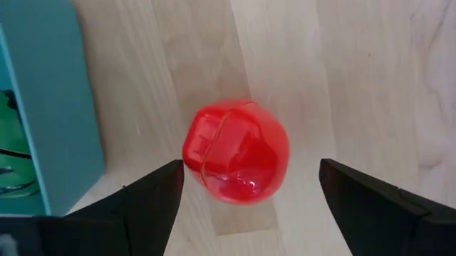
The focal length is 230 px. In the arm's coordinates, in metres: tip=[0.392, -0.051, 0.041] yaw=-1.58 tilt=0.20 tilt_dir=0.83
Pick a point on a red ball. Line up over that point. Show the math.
Red ball: pixel (236, 152)
Going straight down, the gripper lands at: (251, 167)
Offset right in the image ≈ -0.006 m
Offset up in the image ≈ 0.010 m
Image right, in the arm's axes = (cos(yaw), sin(yaw)) = (cos(-1.58), sin(-1.58)) = (-0.009, -1.000)
Image up, in the arm's axes = (-sin(yaw), cos(yaw)) = (1.000, -0.009)
Move = offset right × image right + offset up × image up = -0.006 × (-0.009, -1.000) + 0.010 × (1.000, -0.009) = (0.010, 0.006) m
New position = tip + move = (0.392, -0.051) + (0.010, 0.006) = (0.402, -0.045) m
Distance to move = √(0.010² + 0.006²) = 0.012 m
Lined up before the move (within 0.02 m)? 0.012 < 0.02, so yes
